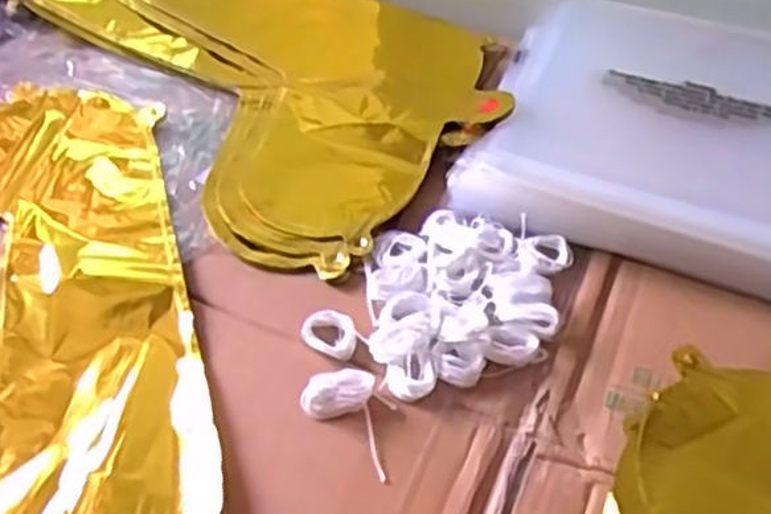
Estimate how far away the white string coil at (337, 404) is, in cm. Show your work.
Opposite edges: (367, 371), (380, 482)
True span ≈ 5.4 cm
Apparent span = √((380 − 367)² + (482 − 371)²) = 112 px
Focal length ≈ 890 px
Depth = focal length × true span ÷ apparent span = 890 × 5.4 ÷ 112 = 42.9 cm
